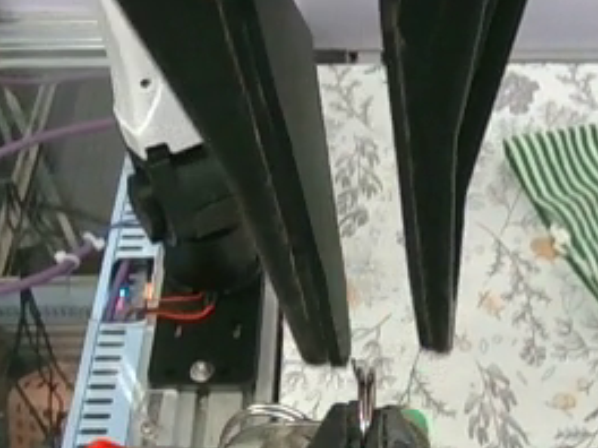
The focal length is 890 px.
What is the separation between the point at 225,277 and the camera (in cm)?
60.7

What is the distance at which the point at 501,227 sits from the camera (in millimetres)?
654

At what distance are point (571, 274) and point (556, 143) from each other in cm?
12.7

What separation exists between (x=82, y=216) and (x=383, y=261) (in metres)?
0.235

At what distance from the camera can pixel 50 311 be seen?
0.631m

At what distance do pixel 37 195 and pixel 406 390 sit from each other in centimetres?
33.5

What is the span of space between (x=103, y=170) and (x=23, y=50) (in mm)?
179

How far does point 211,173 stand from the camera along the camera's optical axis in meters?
0.523

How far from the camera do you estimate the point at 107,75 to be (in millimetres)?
814

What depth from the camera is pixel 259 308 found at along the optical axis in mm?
609

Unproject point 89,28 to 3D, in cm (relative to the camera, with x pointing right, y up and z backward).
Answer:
(-19.0, 17.7, -84.9)

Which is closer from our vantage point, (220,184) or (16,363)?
(220,184)

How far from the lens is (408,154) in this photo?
13.3cm

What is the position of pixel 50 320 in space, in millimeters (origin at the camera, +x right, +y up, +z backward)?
(-171, -68, -626)

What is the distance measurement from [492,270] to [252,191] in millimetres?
511

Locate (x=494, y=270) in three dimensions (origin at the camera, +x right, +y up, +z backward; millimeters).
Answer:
(141, -34, -628)

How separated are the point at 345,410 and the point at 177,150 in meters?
0.386

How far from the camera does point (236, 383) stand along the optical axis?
1.877 feet

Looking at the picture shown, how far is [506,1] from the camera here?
0.548 ft
